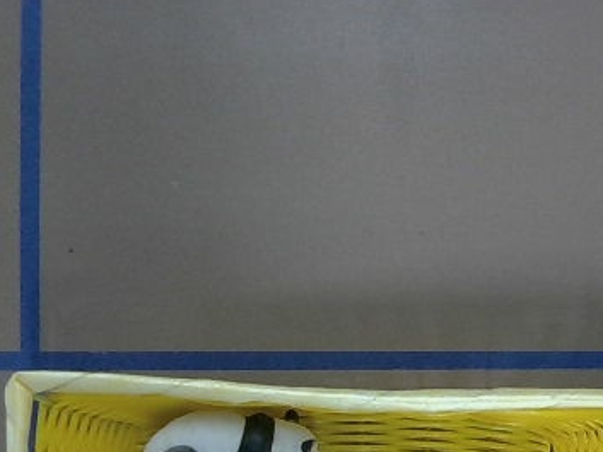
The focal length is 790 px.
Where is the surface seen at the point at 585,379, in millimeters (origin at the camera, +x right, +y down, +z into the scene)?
(153, 83, 409)

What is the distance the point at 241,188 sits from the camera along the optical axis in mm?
416

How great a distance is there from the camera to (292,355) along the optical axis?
16.31 inches

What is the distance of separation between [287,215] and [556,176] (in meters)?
0.144

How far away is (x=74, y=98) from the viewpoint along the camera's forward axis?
1.375ft

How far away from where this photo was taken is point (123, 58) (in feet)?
1.373

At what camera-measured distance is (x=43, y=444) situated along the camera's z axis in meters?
0.361

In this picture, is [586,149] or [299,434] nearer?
[299,434]

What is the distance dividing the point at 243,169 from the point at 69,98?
9.5 centimetres

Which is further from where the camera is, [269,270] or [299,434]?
[269,270]

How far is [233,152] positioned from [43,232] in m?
0.105

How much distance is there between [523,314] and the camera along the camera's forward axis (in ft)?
1.347

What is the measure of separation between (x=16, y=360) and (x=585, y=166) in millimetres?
314

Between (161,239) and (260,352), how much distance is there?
78 millimetres

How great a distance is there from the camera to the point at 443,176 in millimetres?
413

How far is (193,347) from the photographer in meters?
0.415

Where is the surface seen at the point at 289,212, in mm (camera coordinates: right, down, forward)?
(-6, -7, 415)

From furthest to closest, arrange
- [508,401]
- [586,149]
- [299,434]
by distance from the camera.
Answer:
[586,149], [299,434], [508,401]

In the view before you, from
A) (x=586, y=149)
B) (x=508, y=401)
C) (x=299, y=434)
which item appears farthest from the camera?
(x=586, y=149)

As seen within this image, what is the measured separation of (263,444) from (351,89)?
0.608 feet

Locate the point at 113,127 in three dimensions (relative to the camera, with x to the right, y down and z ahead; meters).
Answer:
(-0.095, -0.050, 0.418)

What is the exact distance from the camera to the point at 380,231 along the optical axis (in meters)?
0.413

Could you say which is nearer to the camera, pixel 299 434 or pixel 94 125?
pixel 299 434
